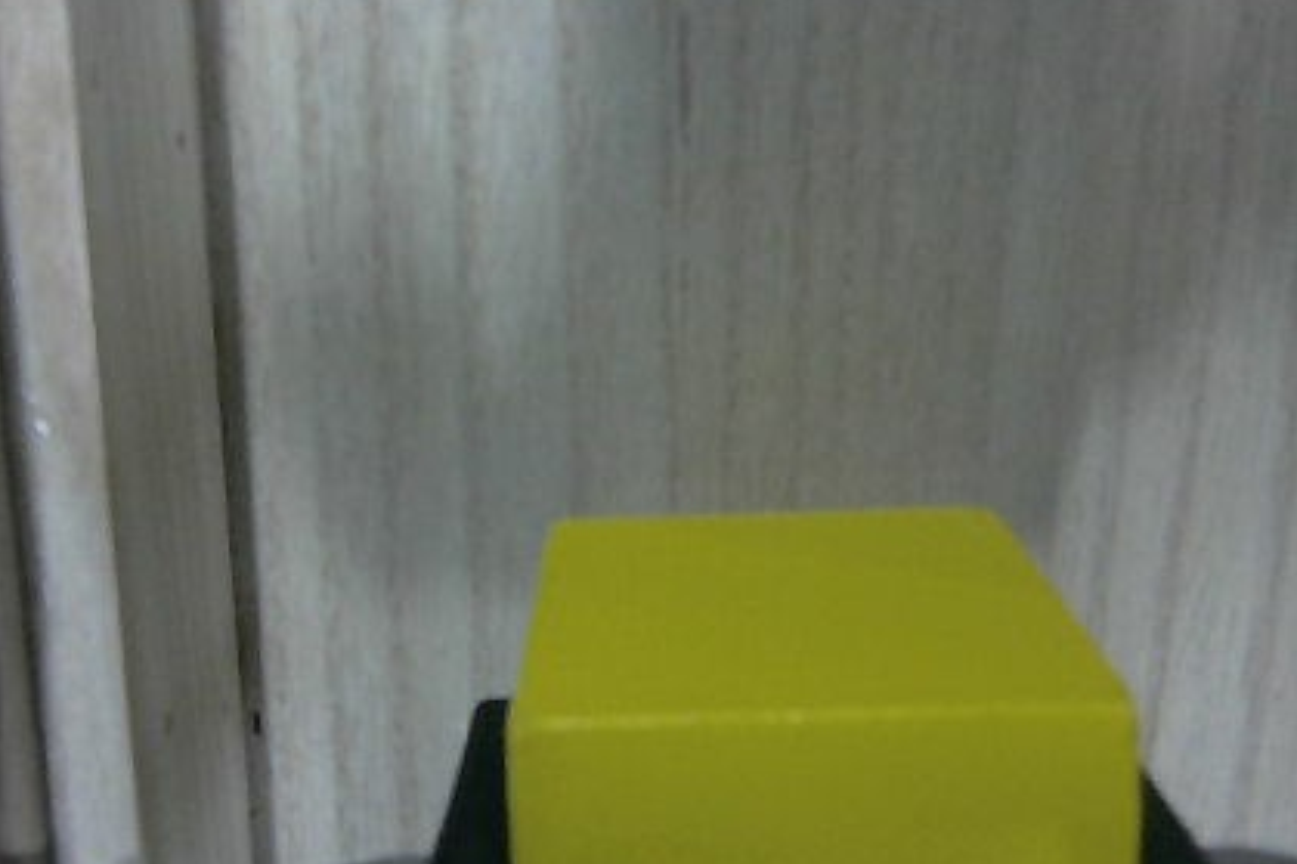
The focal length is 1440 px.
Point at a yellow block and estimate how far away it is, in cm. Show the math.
Pixel: (828, 763)
Endpoints: (509, 754), (1134, 754)
Size in the image = 1134 - 509 = 625 px
Actual size ≈ 4.9 cm
Distance = focal length · actual size / size in the image = 1440 · 4.9 / 625 = 11.3 cm
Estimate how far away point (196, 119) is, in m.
0.16
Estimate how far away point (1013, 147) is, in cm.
17.4
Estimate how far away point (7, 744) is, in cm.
13.4
